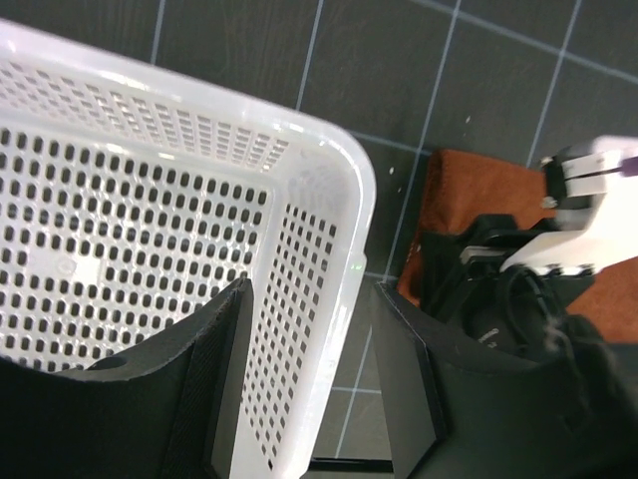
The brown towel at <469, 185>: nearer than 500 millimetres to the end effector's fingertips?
yes
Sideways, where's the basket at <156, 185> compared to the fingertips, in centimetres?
11 centimetres to the left
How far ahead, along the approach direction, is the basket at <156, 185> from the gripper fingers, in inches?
5 inches
